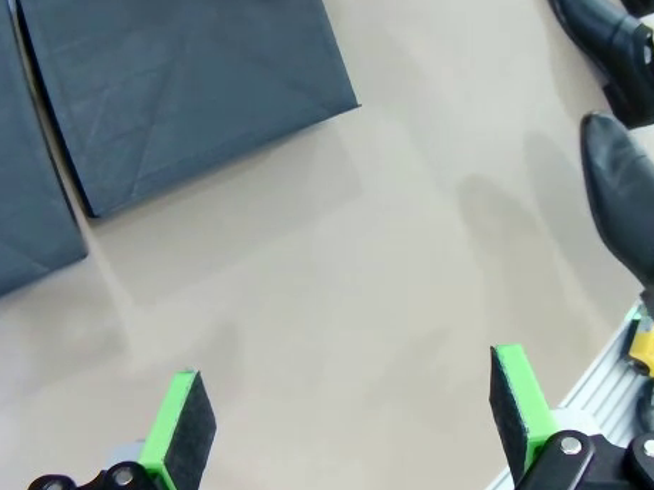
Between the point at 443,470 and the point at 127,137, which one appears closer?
the point at 127,137

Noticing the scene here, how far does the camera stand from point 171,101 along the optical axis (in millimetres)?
322

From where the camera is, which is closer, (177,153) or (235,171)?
(177,153)

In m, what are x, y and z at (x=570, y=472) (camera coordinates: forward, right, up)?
(0.083, 0.045, -0.043)

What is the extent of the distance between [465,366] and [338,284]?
15.2 cm

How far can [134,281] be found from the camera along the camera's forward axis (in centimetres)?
36.5

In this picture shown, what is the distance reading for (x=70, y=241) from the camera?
0.954ft

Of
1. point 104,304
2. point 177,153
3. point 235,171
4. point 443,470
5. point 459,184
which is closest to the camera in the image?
point 177,153

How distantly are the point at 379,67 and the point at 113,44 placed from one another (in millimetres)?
264

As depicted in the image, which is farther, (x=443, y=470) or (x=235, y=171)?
(x=443, y=470)

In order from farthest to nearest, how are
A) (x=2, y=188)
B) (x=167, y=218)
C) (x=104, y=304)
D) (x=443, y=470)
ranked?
(x=443, y=470) > (x=167, y=218) > (x=104, y=304) > (x=2, y=188)

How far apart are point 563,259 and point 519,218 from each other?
0.08 m

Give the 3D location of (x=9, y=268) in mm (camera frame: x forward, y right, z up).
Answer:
(273, -193, -16)

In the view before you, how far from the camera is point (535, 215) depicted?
53.2 cm

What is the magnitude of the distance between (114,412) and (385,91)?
14.40 inches

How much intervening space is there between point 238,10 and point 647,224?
0.43 metres

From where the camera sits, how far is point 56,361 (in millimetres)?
333

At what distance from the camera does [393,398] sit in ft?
1.43

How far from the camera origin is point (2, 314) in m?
0.32

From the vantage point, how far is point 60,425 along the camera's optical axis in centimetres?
32.7

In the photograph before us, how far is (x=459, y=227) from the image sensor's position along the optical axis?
488 millimetres

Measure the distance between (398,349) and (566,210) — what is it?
27.5 centimetres

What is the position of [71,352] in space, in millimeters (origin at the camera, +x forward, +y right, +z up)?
(339, -185, -79)
